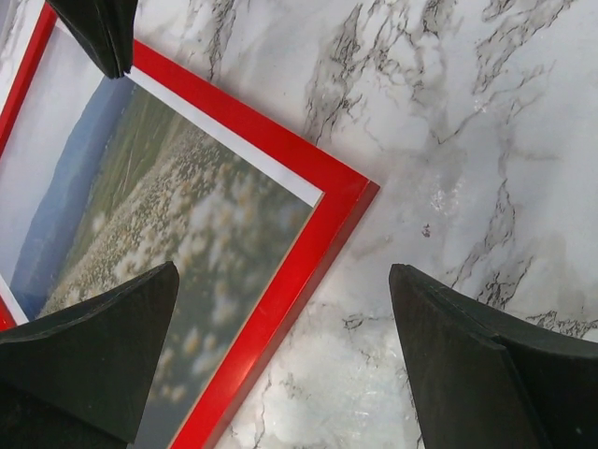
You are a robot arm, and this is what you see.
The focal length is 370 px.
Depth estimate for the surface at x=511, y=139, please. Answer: The depth is 0.190 m.
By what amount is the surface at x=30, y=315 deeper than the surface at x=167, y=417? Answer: Around 0.100 m deeper.
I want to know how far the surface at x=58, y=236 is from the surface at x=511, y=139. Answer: About 0.396 m apart.
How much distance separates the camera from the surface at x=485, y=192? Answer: It's roughly 0.193 m from the lens.
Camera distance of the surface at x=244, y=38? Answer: Somewhere near 0.282 m.
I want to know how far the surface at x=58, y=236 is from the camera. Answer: Roughly 0.361 m.
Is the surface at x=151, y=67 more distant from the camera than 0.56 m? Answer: no
